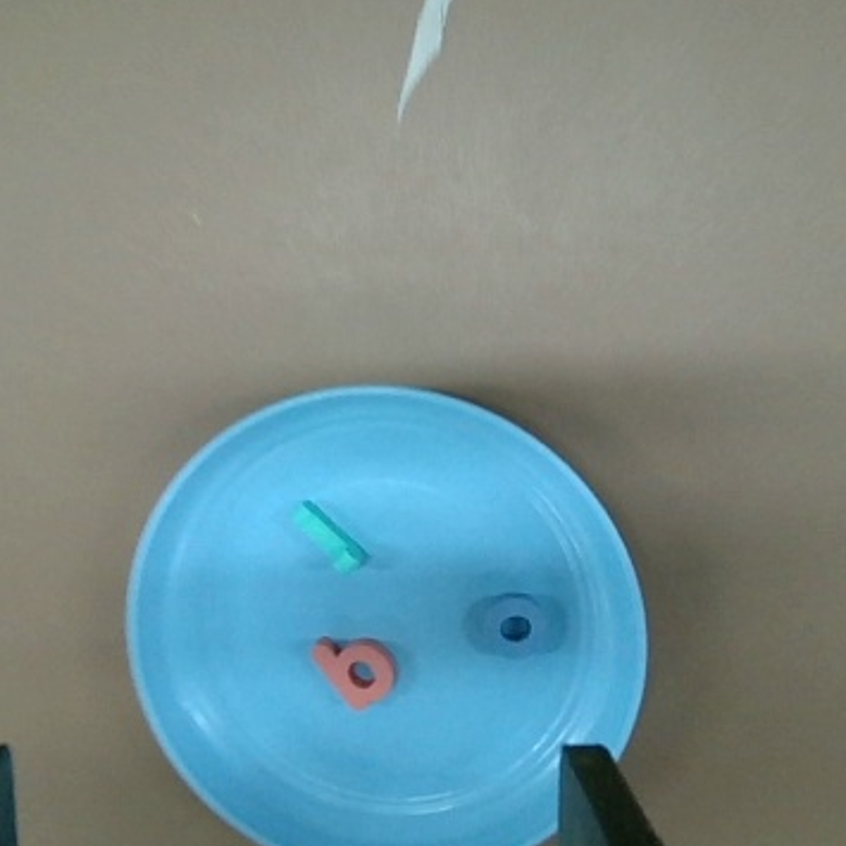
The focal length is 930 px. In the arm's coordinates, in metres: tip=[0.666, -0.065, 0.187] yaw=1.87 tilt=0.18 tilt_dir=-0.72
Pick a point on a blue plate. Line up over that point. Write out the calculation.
Blue plate: pixel (220, 654)
Spot straight below the gripper: (398, 485)
Offset right in the image ~ -0.073 m
Offset up in the image ~ -0.070 m
Image right, in the arm's axes = (cos(yaw), sin(yaw)) = (cos(1.87), sin(1.87)) = (-0.295, 0.956)
Image up, in the arm's axes = (-sin(yaw), cos(yaw)) = (-0.956, -0.295)
Move = offset right * image right + offset up * image up = -0.073 * (-0.295, 0.956) + (-0.070) * (-0.956, -0.295) = (0.088, -0.049) m
Target = tip + move = (0.666, -0.065) + (0.088, -0.049) = (0.754, -0.114) m
Length of the move = sqrt(0.088**2 + (-0.049)**2) = 0.101 m
Lined up before the move (within 0.02 m)? 0.101 >= 0.02, so no
